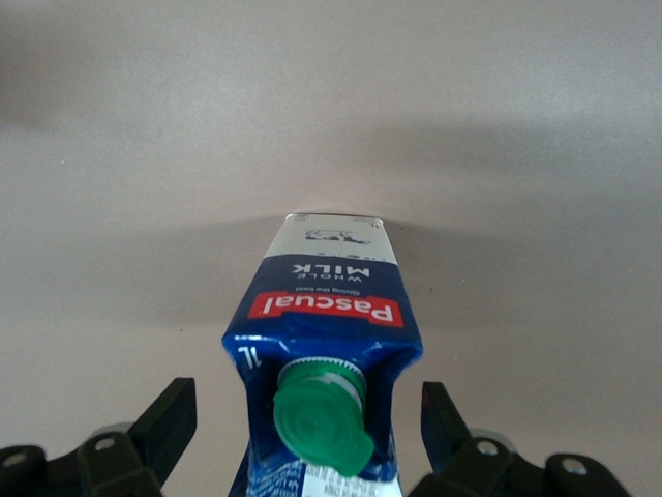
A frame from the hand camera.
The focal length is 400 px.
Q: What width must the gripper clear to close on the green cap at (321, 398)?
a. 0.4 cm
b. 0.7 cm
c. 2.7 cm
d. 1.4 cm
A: c. 2.7 cm
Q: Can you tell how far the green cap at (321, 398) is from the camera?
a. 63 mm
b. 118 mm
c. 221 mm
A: b. 118 mm
